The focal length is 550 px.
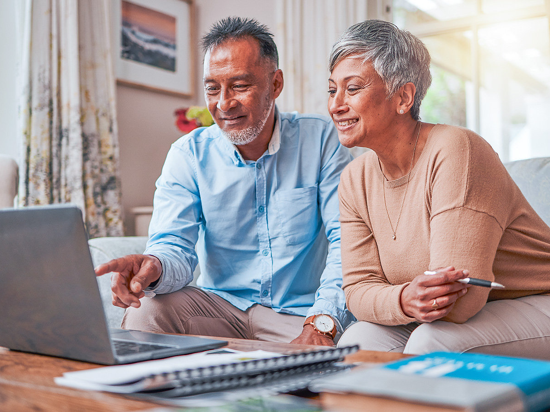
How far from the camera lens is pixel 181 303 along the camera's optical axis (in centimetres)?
140

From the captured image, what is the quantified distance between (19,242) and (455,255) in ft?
2.38

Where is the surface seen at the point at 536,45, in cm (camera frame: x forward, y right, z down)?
(328, 158, -97)

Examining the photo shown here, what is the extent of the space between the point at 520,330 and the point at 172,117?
9.63 feet

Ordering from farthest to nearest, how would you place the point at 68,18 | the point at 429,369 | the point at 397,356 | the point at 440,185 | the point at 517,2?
the point at 517,2 → the point at 68,18 → the point at 440,185 → the point at 397,356 → the point at 429,369

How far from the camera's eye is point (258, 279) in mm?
1559

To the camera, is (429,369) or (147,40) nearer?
(429,369)

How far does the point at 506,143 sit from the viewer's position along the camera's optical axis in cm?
341

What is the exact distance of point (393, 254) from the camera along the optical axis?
1.19 m

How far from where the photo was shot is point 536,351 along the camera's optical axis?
102 cm

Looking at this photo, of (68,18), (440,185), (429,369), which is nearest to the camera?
(429,369)

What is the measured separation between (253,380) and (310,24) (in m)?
3.22

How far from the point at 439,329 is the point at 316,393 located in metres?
0.46

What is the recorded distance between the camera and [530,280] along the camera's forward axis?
1131 millimetres

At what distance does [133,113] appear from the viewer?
11.0ft

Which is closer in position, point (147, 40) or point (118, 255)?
point (118, 255)

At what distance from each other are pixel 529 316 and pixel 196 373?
76cm

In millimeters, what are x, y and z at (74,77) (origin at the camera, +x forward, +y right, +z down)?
(2750, -1007, -649)

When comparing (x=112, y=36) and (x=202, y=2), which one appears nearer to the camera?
(x=112, y=36)

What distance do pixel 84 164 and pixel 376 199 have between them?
204 centimetres

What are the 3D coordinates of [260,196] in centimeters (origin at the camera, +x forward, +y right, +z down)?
(159, -4, -3)

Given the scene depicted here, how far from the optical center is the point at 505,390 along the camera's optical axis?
0.43 meters

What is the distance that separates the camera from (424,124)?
1.28m
